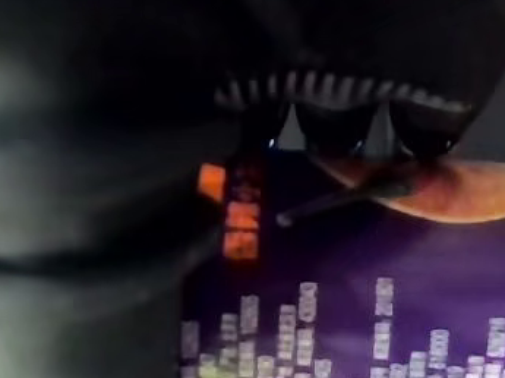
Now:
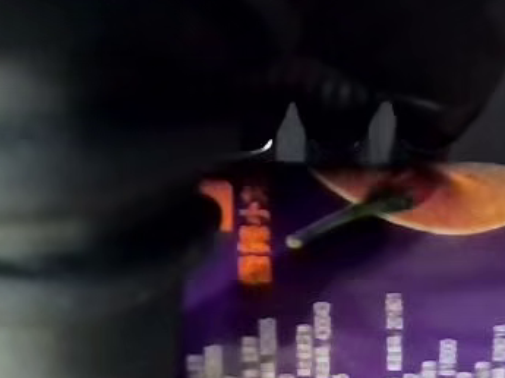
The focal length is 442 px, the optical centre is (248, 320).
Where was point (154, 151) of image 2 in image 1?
on the gripper
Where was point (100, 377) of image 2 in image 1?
on the gripper
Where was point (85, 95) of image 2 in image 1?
on the gripper
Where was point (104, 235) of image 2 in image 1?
on the gripper
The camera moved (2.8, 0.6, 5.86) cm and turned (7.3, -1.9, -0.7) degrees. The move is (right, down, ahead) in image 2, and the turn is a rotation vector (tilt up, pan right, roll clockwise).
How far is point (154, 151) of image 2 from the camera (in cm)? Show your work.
In image 1: it moves with the camera, so can't triangulate
Depth ≈ 4.6 cm
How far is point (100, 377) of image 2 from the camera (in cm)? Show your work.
In image 1: it moves with the camera, so can't triangulate
Depth ≈ 5.6 cm
